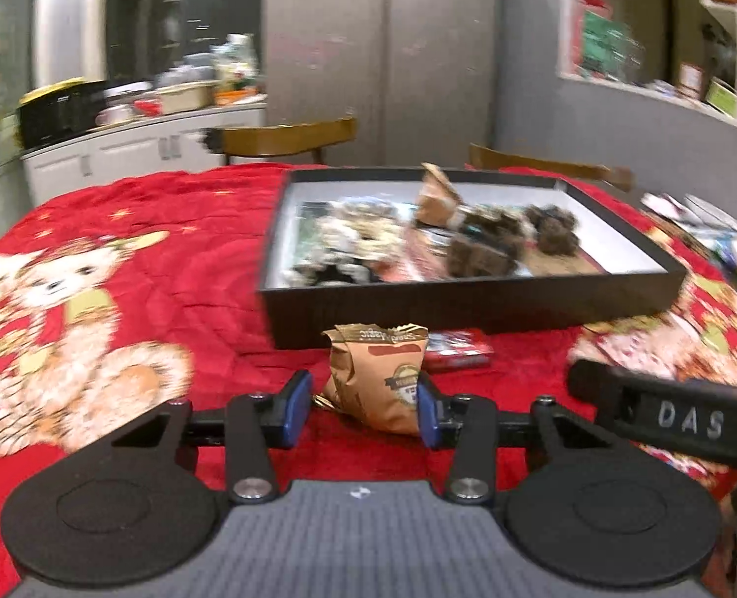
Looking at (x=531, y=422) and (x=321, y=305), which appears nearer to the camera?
(x=531, y=422)

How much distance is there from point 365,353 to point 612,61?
1334mm

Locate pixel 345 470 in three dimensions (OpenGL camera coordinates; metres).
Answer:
(-0.009, -0.072, -0.142)

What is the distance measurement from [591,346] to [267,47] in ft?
4.444

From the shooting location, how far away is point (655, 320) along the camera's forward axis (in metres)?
0.230

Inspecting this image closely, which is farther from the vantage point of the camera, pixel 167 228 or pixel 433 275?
pixel 167 228

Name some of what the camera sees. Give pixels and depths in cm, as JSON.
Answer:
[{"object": "red quilted cloth", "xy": [205, 279], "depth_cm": 26.0}, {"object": "brown paper snack packet", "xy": [379, 377], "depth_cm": 13.6}]

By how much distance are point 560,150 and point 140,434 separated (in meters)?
1.431

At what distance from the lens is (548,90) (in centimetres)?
110.5

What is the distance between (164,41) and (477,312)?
2.352m

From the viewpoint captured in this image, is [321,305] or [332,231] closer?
[321,305]

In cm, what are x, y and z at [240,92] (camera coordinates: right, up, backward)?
(-63.6, 103.0, -154.1)

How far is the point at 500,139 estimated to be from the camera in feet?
4.816

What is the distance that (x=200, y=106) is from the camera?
150.5 cm

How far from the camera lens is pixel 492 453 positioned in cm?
7.2

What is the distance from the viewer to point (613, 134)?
2.891ft

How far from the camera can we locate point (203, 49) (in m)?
1.589

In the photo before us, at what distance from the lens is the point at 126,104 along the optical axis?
4.704 ft
